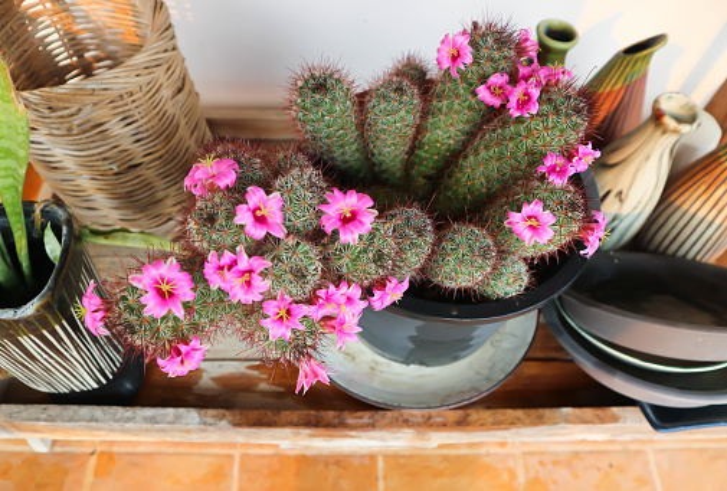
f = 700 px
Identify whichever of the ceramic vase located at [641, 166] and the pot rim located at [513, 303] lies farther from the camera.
The ceramic vase lies farther out.
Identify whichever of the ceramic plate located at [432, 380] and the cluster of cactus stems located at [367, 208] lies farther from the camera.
The ceramic plate lies farther out.
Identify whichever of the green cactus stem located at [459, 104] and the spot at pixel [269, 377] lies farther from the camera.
The spot at pixel [269, 377] lies farther out.
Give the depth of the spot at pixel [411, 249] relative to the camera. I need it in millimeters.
Looks like 410 millimeters.
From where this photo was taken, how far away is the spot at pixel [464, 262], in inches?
It's about 16.2 inches away.
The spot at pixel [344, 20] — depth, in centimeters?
It's 64.1 centimeters away.
